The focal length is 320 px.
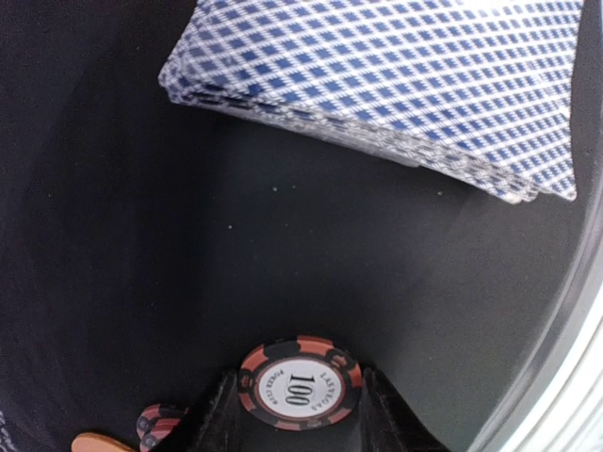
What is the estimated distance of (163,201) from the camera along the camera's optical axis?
80 mm

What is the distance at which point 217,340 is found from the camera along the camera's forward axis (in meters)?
0.089

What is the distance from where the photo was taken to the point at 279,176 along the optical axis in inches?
3.09

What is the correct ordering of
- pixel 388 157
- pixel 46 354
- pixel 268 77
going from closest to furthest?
1. pixel 268 77
2. pixel 388 157
3. pixel 46 354

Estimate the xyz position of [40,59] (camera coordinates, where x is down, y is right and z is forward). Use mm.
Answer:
(-52, -82, 70)

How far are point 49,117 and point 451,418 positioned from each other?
173 mm

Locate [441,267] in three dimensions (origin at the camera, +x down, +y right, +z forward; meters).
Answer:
(0.013, 0.040, 0.083)

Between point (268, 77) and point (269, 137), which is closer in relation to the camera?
point (268, 77)

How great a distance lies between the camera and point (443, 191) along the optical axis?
0.259 feet

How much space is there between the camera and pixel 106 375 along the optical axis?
0.094 meters

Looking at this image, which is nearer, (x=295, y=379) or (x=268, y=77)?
(x=268, y=77)

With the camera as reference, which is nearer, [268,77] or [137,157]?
[268,77]

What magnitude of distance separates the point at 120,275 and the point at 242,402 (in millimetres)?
55

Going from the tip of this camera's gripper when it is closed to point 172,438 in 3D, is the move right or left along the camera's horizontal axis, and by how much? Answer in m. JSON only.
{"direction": "left", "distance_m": 0.028}

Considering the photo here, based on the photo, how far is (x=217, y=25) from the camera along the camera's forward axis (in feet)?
0.162

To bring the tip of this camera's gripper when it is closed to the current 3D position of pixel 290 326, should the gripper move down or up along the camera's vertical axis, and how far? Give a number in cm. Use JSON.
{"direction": "up", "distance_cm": 2.2}

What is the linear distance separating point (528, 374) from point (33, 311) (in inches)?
7.54

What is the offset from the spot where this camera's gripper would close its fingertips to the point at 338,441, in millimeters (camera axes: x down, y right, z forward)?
(29, 14, 5)

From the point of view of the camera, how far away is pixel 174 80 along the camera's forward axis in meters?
0.054

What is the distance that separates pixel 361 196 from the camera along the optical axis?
3.12 inches

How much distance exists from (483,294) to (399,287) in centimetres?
2.9

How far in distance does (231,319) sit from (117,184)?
0.050 m

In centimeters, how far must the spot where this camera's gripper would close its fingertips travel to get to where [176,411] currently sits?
4.6

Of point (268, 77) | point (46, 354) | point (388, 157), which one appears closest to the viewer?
point (268, 77)

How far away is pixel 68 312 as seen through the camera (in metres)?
0.088

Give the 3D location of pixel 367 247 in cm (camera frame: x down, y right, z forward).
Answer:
(0.7, 1.8, 8.2)

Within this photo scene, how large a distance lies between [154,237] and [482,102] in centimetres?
8.5
